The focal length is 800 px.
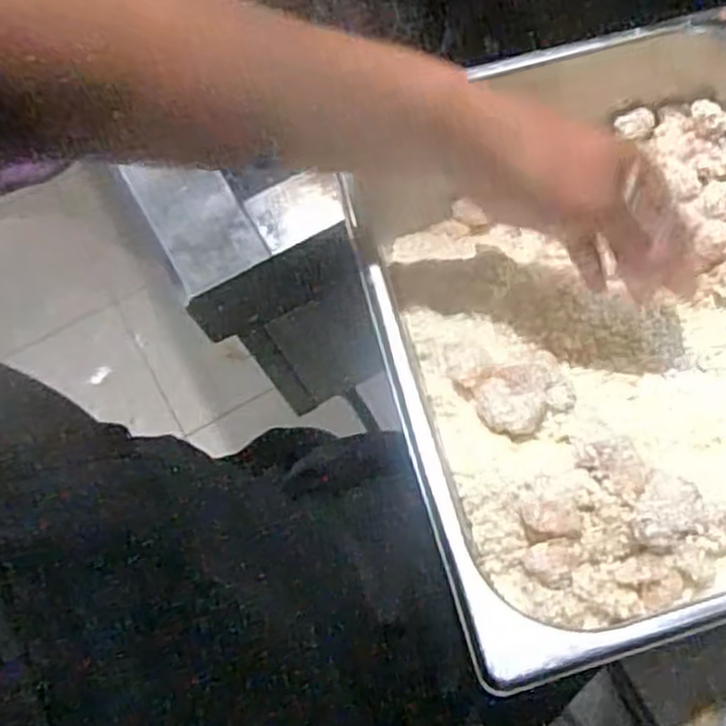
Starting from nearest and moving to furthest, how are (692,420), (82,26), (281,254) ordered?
1. (82,26)
2. (692,420)
3. (281,254)

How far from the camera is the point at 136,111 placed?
1.172 feet

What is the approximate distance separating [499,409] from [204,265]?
26.9 cm

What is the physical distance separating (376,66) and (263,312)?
0.925ft

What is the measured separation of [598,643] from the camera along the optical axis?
0.317 meters

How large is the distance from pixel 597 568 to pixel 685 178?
251 millimetres

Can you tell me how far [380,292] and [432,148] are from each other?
0.253 ft

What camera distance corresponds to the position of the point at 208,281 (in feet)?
1.895

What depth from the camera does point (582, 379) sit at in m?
0.418

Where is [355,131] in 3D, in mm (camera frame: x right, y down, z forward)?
(0, -100, 366)

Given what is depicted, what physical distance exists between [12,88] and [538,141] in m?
0.206

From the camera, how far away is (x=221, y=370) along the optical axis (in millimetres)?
1451

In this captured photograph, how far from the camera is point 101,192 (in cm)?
160.1

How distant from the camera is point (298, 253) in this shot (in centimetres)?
58.0

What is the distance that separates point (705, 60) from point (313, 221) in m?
0.275

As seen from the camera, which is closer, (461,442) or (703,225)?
(461,442)

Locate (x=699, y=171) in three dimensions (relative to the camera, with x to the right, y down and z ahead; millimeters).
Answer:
(205, -117, 470)

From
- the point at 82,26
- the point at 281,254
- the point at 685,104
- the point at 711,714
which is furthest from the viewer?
the point at 281,254

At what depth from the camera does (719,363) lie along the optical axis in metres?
0.451

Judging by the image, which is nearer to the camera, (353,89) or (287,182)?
(353,89)

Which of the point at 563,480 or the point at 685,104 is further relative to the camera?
the point at 685,104

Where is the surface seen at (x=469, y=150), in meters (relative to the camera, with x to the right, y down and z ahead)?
(0.049, -0.093, 0.361)

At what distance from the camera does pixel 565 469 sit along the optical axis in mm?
384
